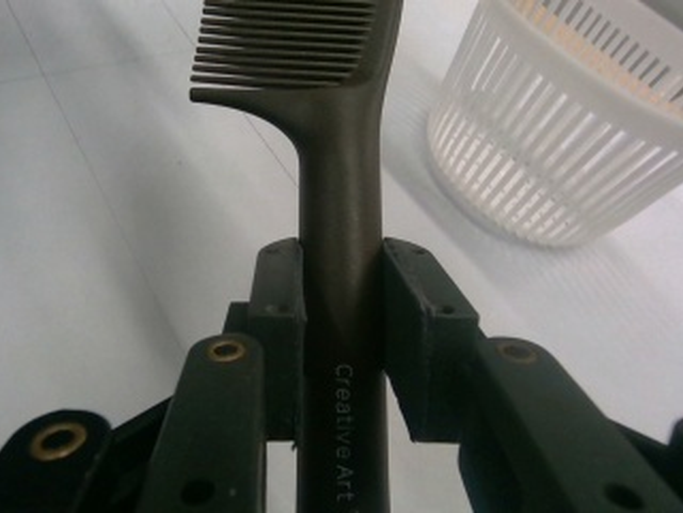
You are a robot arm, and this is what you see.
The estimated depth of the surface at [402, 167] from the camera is 11.0 in.
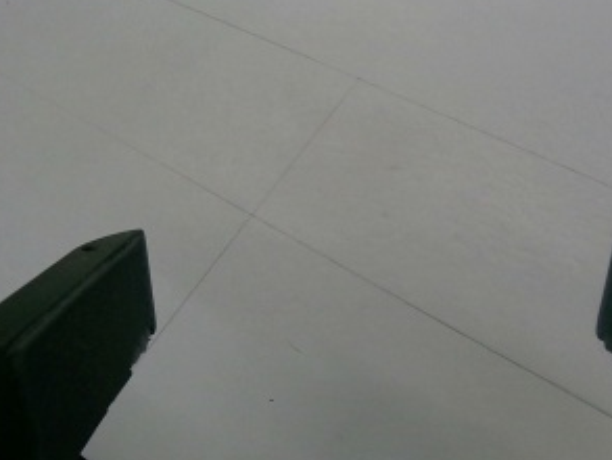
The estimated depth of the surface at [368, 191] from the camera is 8.0 in.
